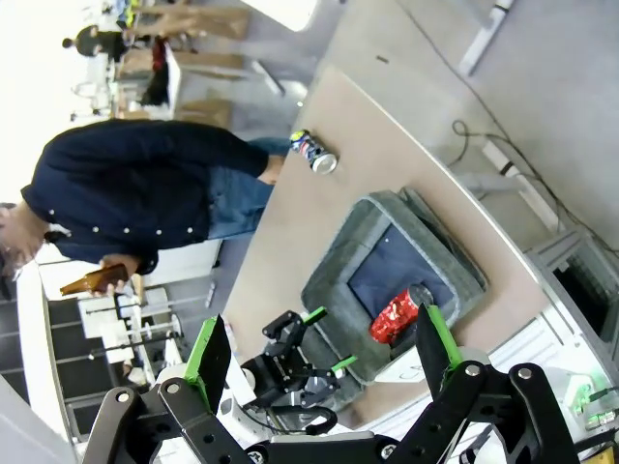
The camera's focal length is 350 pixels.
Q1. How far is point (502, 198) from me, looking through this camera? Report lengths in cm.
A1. 115.5 centimeters

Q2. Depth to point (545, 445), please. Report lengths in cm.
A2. 6.1 centimeters

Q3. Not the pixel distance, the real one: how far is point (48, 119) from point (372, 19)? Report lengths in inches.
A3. 174.2 inches

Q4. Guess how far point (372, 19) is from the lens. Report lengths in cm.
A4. 155.1 centimeters

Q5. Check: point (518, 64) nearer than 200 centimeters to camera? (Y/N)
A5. Y

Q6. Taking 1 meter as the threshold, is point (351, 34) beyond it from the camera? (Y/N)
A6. Y

